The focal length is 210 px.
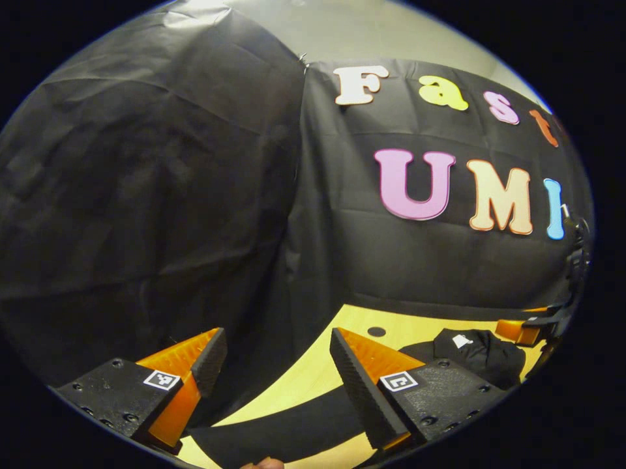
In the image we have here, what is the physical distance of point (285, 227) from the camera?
33.07 inches

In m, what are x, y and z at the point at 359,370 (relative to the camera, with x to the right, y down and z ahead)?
(0.027, 0.077, 0.082)

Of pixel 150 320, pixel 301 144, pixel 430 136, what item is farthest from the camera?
pixel 301 144

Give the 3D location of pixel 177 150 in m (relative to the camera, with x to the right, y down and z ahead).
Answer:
(-0.250, -0.185, 0.299)

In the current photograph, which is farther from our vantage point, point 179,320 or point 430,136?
point 430,136

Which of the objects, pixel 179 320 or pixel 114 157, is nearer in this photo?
pixel 114 157

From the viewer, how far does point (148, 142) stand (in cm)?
23.2

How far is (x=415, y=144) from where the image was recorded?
0.676 meters

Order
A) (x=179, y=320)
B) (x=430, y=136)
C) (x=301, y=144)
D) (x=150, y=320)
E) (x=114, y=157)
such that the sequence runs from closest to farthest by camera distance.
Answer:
(x=114, y=157) → (x=150, y=320) → (x=179, y=320) → (x=430, y=136) → (x=301, y=144)

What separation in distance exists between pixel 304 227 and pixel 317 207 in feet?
0.371

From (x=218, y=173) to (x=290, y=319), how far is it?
2.734 feet

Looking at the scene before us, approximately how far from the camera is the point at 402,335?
438mm

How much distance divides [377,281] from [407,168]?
1.688ft

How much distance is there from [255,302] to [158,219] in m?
0.485

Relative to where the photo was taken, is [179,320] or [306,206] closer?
[179,320]

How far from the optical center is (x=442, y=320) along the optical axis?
49.3cm

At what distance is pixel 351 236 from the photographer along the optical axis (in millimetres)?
832

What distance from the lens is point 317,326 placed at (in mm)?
917

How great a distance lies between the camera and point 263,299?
72.6 cm

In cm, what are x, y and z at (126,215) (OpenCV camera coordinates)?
(-28.7, -3.6, 22.3)

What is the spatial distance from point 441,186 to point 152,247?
0.879m

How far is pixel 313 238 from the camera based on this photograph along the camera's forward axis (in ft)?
3.014

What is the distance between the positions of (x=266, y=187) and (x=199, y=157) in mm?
302
